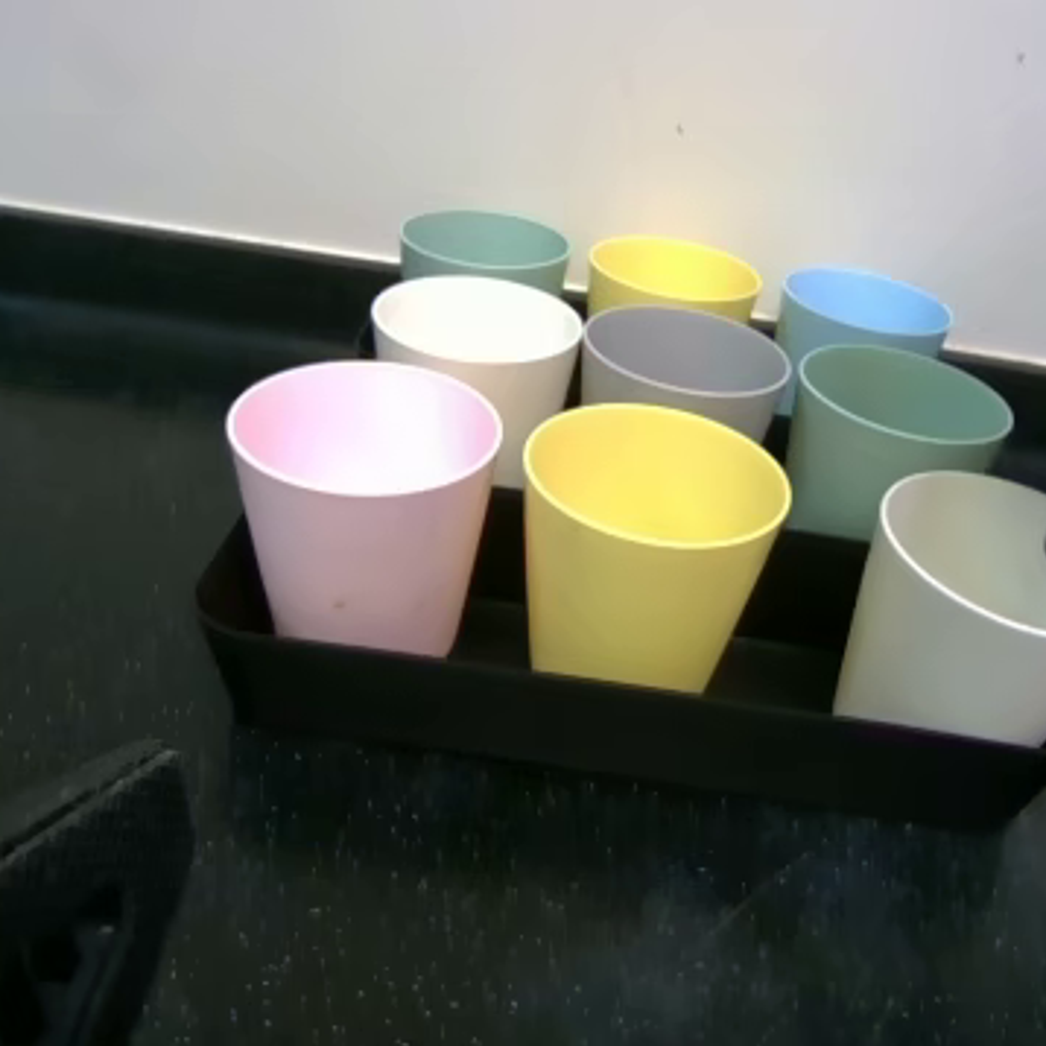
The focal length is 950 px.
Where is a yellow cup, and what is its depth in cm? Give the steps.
Location: (658, 495)
Edge pixels: (628, 683), (665, 411)
Span in pixels = √((665 − 628)² + (683 − 411)²) = 275 px
True span ≈ 8.3 cm
Depth = focal length × true span ÷ span in pixels = 950 × 8.3 ÷ 275 = 28.7 cm
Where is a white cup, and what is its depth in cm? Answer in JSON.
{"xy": [983, 647], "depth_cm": 24.4}
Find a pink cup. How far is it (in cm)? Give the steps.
Location: (360, 436)
Edge pixels: (337, 640), (373, 362)
Span in pixels = √((373 − 337)² + (640 − 362)²) = 280 px
True span ≈ 8.7 cm
Depth = focal length × true span ÷ span in pixels = 950 × 8.7 ÷ 280 = 29.5 cm
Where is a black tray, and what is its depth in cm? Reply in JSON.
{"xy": [749, 740], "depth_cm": 26.9}
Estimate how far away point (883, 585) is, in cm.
26.0
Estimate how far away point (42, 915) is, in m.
0.074
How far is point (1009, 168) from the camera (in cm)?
43.5
